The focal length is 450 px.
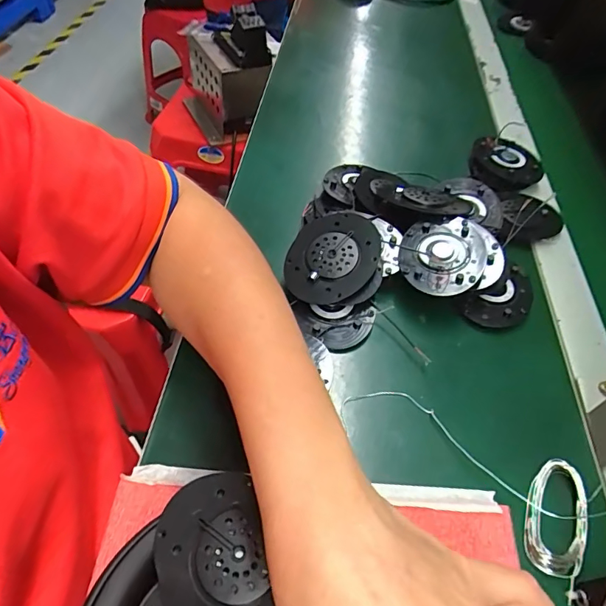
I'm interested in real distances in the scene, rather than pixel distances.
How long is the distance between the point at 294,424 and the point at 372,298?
0.607 feet

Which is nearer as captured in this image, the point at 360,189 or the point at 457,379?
the point at 457,379

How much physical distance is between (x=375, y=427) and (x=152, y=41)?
164.0 cm

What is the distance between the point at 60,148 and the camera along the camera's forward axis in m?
0.23

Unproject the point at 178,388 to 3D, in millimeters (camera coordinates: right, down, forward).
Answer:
(-92, 63, 334)

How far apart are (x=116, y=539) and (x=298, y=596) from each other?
133 mm

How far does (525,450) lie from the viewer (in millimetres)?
300

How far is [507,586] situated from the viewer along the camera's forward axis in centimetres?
18.8

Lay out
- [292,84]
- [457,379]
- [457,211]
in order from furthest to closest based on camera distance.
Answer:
[292,84]
[457,211]
[457,379]

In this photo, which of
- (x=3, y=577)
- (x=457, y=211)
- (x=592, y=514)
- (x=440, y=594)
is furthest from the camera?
(x=457, y=211)

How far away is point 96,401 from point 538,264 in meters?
0.38

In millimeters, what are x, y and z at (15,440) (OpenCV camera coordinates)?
(-139, 66, 218)

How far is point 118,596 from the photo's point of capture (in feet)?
0.70

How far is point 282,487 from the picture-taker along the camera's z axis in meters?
0.18

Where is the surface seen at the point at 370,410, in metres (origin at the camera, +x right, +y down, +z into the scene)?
(0.047, 0.075, 0.317)

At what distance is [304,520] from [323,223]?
25.4 centimetres

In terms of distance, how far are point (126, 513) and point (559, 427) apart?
0.28 m

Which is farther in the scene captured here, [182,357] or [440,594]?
[182,357]

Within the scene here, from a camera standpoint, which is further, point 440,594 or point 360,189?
point 360,189

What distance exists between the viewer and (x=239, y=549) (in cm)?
21.9

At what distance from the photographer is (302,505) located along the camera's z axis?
17.8 cm

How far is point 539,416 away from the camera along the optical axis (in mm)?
314

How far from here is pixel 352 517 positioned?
0.591 feet
